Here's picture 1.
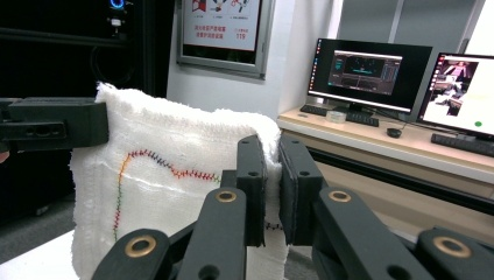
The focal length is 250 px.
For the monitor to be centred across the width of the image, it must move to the left.
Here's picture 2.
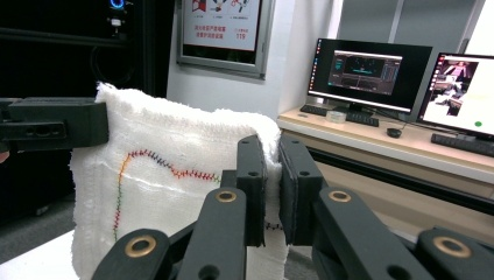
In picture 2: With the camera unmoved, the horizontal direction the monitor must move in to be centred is left.
